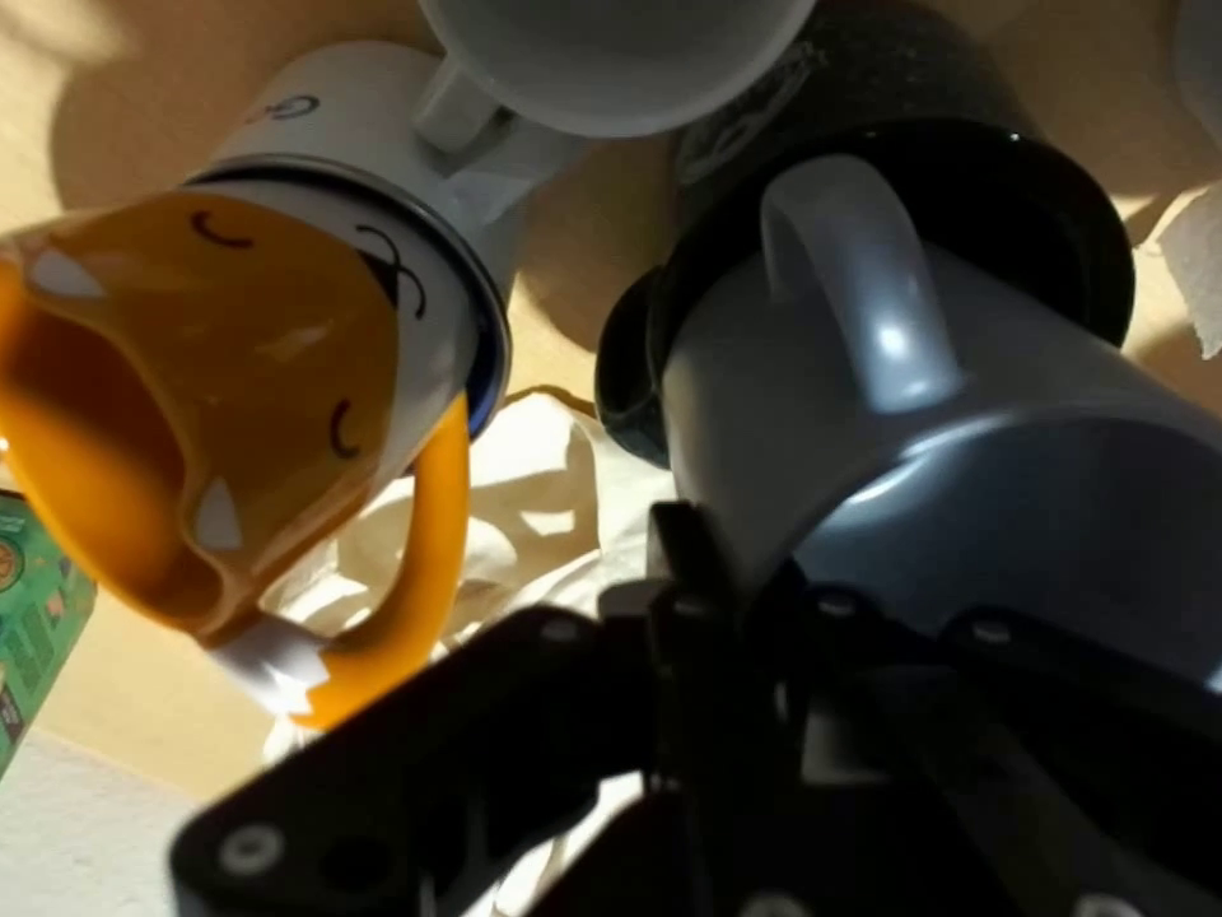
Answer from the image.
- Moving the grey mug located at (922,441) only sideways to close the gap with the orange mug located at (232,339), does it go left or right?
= left
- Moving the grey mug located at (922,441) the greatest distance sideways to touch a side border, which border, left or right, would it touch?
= left
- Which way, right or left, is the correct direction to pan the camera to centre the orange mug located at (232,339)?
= left
